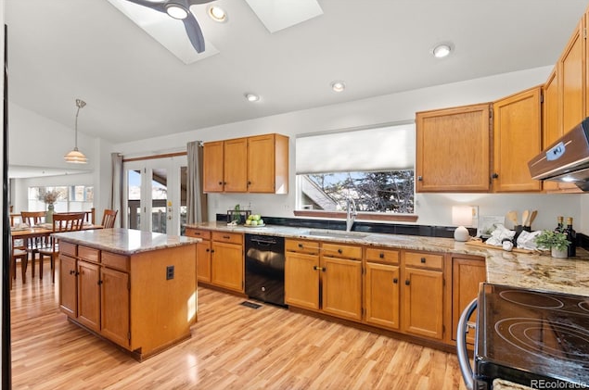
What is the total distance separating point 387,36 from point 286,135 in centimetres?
189

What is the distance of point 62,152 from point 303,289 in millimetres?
6173

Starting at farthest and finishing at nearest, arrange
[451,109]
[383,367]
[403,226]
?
[403,226] > [451,109] > [383,367]

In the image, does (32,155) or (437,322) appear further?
(32,155)

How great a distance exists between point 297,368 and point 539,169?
2.06 m

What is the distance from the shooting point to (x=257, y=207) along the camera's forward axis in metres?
4.38

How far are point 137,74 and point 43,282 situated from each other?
11.0 feet

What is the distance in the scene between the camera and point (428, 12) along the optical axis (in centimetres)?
221

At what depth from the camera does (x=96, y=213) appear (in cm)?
631

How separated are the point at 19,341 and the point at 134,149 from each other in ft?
14.4

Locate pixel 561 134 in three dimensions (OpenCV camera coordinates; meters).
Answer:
(1.63, -0.37, 1.73)

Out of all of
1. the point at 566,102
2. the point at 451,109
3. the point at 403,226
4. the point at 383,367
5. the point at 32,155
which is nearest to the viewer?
the point at 566,102

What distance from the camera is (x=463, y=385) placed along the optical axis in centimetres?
201

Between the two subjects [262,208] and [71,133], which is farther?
[71,133]

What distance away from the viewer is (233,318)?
3.06 m

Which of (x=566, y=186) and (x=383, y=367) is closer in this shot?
(x=566, y=186)

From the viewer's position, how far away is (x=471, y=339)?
7.50 feet

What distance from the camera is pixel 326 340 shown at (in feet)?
8.61

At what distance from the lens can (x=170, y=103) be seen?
4.30 metres

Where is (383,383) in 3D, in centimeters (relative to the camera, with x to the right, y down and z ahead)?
(63, 134, 202)

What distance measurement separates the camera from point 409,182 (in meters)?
3.27

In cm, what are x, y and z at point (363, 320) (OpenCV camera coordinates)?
(67, 122, 275)

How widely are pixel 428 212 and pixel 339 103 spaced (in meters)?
1.71
